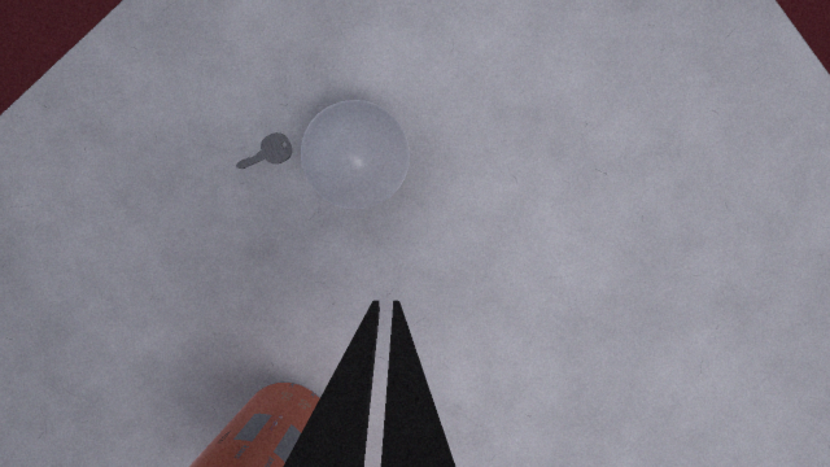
[request] What's the remaining forward stroke to the key, in m?
[reply] 0.173 m.
[request] Please state the horizontal and vertical adjustment that aligns the gripper's axis with pixel (806, 157). (Unit: m)
[reply] 0.264 m right, then 0.001 m up.
[request] Is the key on the left or right of the gripper as seen in the photo?
[reply] Left.
